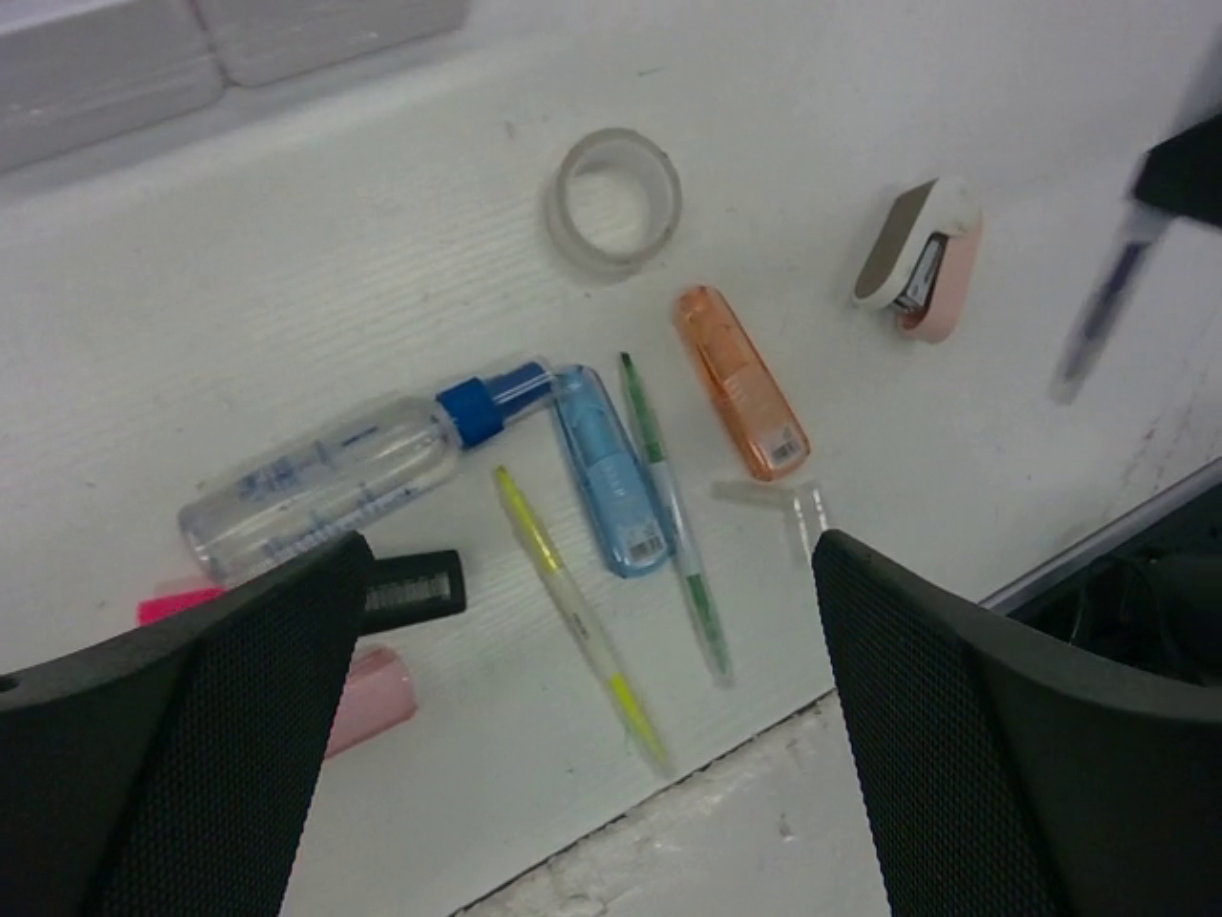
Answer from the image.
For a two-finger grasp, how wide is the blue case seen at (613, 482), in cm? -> 2.5 centimeters
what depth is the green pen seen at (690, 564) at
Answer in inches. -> 11.9 inches
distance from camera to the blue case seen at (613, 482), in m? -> 0.285 meters
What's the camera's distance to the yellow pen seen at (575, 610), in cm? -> 28.9 centimeters
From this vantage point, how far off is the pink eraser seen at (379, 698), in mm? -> 262 millimeters
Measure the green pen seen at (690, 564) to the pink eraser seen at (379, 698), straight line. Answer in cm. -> 12.8 centimeters
